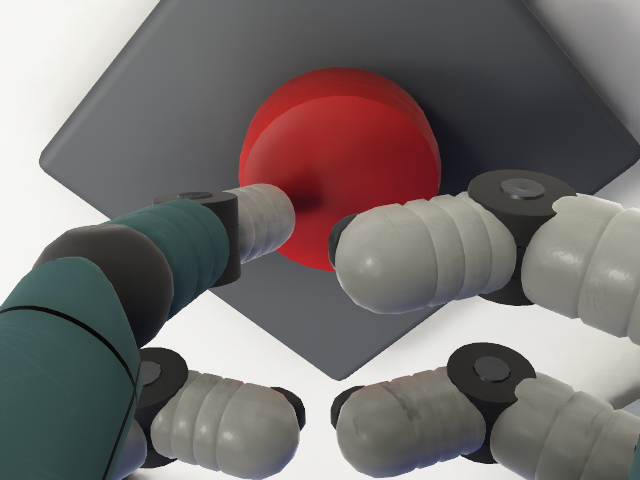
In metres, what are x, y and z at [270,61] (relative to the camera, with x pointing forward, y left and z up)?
(0.151, 0.012, 0.044)

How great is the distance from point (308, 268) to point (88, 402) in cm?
12.5

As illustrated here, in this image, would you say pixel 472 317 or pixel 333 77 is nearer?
pixel 333 77

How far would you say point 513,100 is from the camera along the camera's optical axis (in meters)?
0.156

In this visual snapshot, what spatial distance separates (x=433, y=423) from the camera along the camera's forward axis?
105 millimetres

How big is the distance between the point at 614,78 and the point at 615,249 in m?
0.110

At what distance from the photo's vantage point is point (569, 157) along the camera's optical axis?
16.4 centimetres

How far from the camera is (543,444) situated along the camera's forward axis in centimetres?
10.2

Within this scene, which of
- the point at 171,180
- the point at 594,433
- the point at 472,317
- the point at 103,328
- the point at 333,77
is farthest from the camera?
the point at 472,317

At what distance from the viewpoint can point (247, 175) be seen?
14.8 cm

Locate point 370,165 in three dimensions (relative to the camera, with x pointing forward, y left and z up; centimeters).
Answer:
(14.5, -1.2, 1.8)

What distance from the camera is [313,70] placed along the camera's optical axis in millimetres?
152

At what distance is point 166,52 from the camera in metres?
0.150

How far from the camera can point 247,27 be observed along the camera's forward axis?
5.77 inches

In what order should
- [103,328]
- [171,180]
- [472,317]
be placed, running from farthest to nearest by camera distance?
[472,317] > [171,180] > [103,328]

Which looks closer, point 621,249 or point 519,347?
point 621,249

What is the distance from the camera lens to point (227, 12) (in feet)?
0.475

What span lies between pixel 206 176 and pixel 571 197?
0.341ft

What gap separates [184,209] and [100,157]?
0.239 ft

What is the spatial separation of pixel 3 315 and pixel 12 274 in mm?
155

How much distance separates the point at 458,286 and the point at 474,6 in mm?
86

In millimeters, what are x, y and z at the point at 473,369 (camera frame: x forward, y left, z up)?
(112, -28, -24)

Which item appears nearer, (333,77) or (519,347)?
(333,77)
